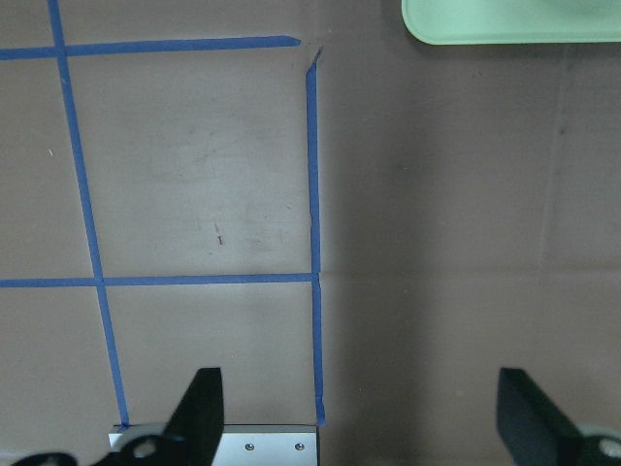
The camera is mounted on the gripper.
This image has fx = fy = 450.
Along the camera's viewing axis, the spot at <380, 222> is 48.1 cm out.
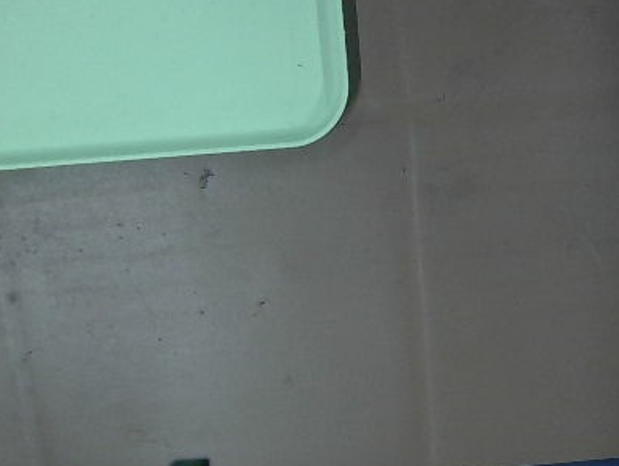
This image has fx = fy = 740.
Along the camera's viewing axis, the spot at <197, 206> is 44.1 cm out.
